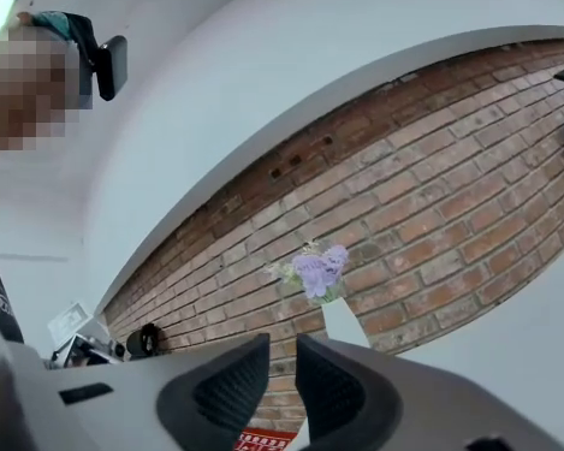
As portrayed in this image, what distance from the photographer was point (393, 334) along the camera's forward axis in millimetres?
370

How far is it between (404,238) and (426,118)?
1.226ft

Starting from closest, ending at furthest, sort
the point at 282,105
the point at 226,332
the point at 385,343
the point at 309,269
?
the point at 309,269 → the point at 385,343 → the point at 282,105 → the point at 226,332

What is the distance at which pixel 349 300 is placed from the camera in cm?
44.0

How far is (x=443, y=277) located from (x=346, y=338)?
0.288m

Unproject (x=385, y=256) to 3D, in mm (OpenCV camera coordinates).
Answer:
(264, 75, 422)

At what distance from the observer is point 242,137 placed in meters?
0.509

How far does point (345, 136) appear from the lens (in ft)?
1.723

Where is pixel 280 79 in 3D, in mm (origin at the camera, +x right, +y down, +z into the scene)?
(-3, -446, 487)

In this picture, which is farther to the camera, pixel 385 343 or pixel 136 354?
pixel 136 354

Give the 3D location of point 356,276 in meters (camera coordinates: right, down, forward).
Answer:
(0.197, 0.130, 0.445)

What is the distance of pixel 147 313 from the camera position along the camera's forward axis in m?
0.878

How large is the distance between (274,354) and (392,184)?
61.9 centimetres

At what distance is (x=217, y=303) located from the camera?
2.087 feet

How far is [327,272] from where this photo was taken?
31.4cm

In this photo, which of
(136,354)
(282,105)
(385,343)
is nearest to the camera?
(385,343)

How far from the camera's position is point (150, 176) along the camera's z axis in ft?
2.467

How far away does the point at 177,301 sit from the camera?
74.8 centimetres

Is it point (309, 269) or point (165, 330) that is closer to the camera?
point (309, 269)

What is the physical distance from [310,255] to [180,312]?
735mm

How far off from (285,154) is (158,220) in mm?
558

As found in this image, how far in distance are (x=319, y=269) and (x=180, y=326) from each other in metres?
0.785

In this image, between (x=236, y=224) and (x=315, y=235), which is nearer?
(x=315, y=235)
